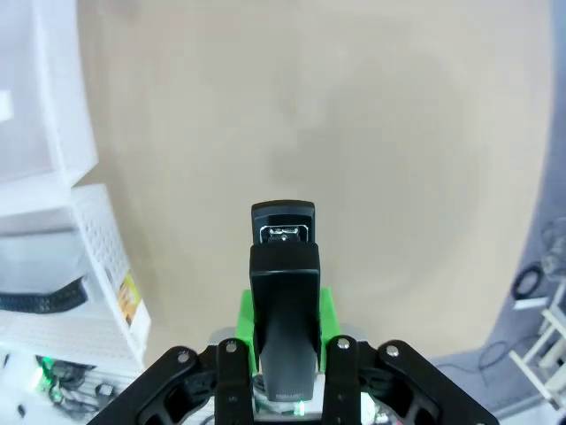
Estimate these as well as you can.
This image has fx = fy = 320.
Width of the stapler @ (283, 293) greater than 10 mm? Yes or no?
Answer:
yes
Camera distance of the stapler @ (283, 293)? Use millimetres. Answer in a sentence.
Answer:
The stapler @ (283, 293) appears at a camera distance of 114 mm.
